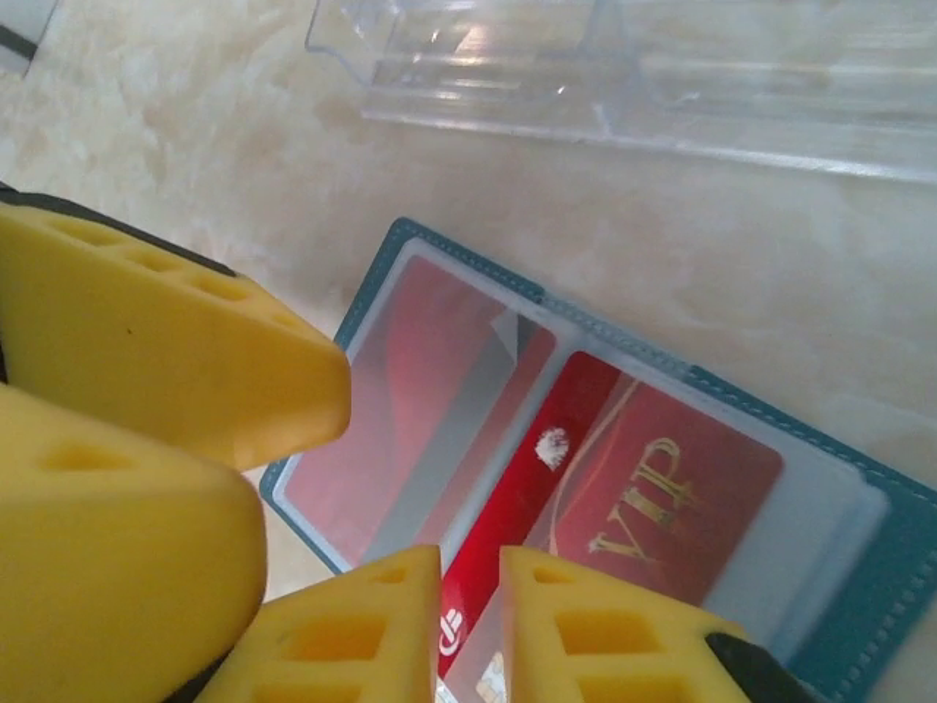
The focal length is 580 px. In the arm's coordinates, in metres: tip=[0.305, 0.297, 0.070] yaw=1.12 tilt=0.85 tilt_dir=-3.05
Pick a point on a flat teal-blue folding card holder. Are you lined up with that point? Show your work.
Flat teal-blue folding card holder: at (879, 608)
Going straight down, the gripper lands at: (472, 575)
Error right in the image ≈ 0.058 m
Error up in the image ≈ -0.009 m
Image right, in the arm's axes = (cos(yaw), sin(yaw)) = (cos(1.12), sin(1.12)) = (0.436, 0.900)
Image up, in the arm's axes = (-sin(yaw), cos(yaw)) = (-0.900, 0.436)
Move = error right · image right + error up · image up = 0.058 · (0.436, 0.900) + (-0.009) · (-0.900, 0.436) = (0.033, 0.048) m
New position = tip + move = (0.305, 0.297) + (0.033, 0.048) = (0.338, 0.345) m
Length of the move = √(0.033² + 0.048²) = 0.058 m
Lined up (within 0.02 m)? 0.058 ≥ 0.02, so no
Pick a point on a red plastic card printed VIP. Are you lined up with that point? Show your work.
Red plastic card printed VIP: at (659, 484)
Going straight down, the gripper lands at: (472, 575)
Error right in the image ≈ 0.020 m
Error up in the image ≈ 0.015 m
Image right, in the arm's axes = (cos(yaw), sin(yaw)) = (cos(1.12), sin(1.12)) = (0.436, 0.900)
Image up, in the arm's axes = (-sin(yaw), cos(yaw)) = (-0.900, 0.436)
Move = error right · image right + error up · image up = 0.020 · (0.436, 0.900) + 0.015 · (-0.900, 0.436) = (-0.005, 0.025) m
New position = tip + move = (0.305, 0.297) + (-0.005, 0.025) = (0.300, 0.322) m
Length of the move = √((-0.005)² + 0.025²) = 0.025 m
Lined up (within 0.02 m)? 0.025 ≥ 0.02, so no
